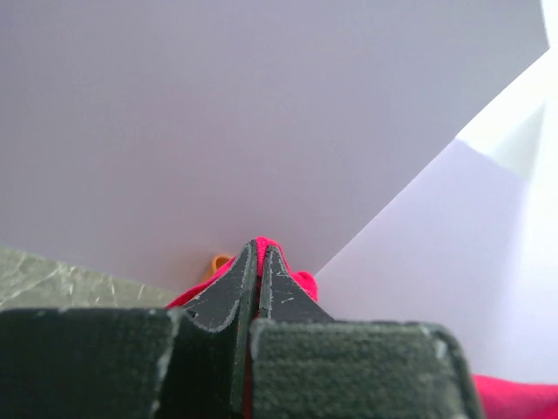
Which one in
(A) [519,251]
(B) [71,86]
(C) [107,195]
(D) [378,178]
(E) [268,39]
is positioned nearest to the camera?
(B) [71,86]

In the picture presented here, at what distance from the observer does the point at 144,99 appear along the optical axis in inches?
25.71

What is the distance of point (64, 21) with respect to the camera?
1.771ft

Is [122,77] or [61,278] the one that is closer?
[122,77]

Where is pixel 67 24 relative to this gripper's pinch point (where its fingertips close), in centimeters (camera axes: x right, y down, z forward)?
(-33.3, -31.9, 39.5)

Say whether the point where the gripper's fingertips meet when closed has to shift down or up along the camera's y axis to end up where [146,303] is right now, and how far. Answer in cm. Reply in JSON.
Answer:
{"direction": "down", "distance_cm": 21.9}

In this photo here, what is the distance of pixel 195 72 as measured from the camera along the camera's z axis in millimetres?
656

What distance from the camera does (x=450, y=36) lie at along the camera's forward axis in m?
0.801

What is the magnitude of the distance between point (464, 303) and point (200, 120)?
2.512 feet

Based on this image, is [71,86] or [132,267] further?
[132,267]

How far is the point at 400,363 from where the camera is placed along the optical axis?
0.031 metres

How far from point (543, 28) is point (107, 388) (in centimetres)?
123.3

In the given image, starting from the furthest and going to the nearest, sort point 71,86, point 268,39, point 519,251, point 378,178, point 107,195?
point 378,178 → point 519,251 → point 107,195 → point 268,39 → point 71,86

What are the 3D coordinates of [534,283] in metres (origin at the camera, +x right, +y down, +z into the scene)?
(0.586, 0.163, 0.768)

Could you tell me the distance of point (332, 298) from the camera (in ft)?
3.648

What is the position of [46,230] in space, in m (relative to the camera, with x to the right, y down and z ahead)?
(-0.505, 0.040, 0.737)

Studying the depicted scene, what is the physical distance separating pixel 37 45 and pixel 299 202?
0.659 meters

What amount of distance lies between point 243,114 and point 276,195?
0.832ft

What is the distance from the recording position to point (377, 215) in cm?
112.0

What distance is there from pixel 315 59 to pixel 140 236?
1.894 ft

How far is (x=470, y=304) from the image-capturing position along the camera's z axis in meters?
0.835

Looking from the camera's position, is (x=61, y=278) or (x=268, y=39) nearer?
(x=268, y=39)

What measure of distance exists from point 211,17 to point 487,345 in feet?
2.980

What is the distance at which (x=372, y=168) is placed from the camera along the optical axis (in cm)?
98.0

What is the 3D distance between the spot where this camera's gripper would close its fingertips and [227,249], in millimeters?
836

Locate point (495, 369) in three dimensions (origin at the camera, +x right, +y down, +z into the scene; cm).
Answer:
(48.6, 35.2, 75.3)

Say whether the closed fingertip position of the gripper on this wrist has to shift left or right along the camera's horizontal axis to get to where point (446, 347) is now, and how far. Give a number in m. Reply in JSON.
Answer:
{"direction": "right", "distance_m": 0.022}
